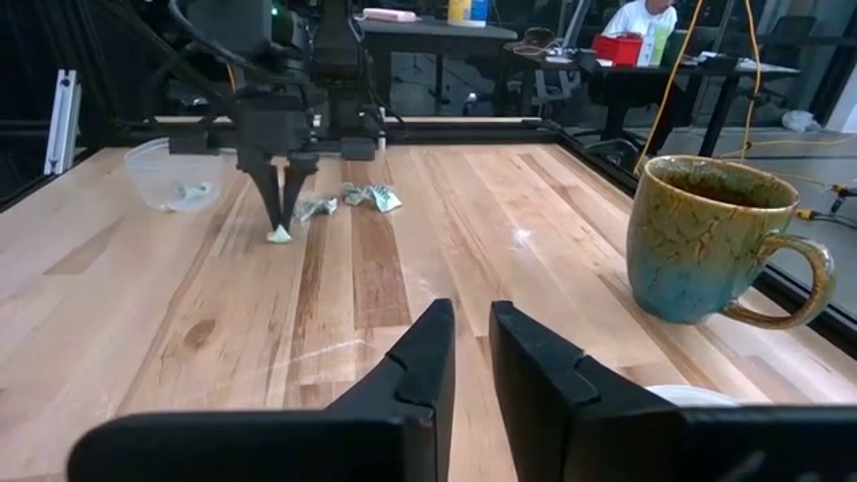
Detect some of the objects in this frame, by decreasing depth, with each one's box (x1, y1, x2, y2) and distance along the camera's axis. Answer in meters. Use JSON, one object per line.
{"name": "red box", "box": [592, 35, 643, 66], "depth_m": 2.287}
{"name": "black desk", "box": [360, 17, 517, 108], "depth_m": 1.153}
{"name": "clear plastic container", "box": [125, 138, 230, 212], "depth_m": 0.455}
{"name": "ceramic mug", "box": [627, 157, 836, 329], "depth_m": 0.290}

